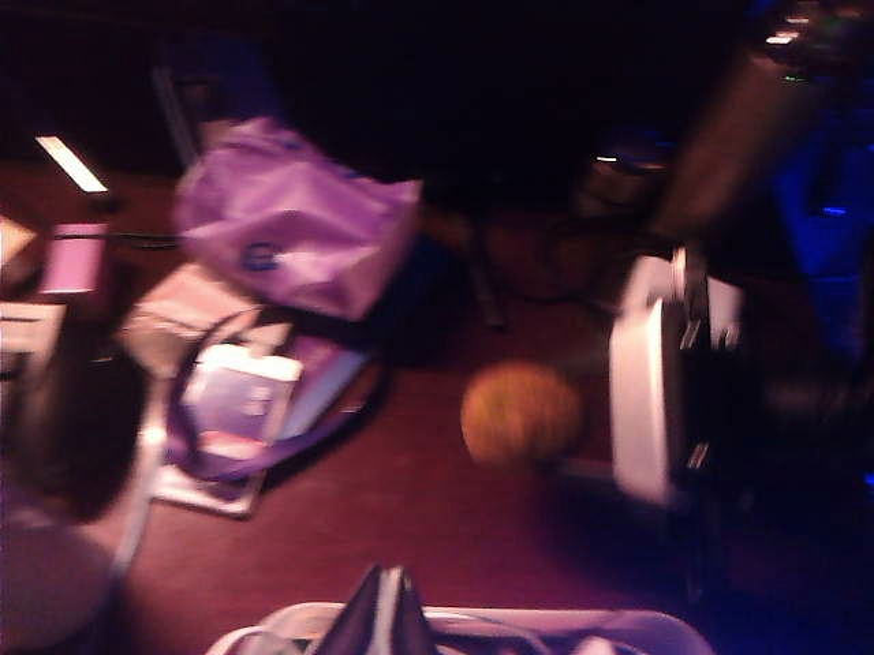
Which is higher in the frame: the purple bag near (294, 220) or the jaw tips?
the purple bag near (294, 220)

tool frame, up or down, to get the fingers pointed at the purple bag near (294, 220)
down

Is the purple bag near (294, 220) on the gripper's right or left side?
left

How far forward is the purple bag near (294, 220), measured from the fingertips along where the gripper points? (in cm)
31.0

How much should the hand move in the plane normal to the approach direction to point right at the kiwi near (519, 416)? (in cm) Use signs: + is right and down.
(4.5, 11.8)

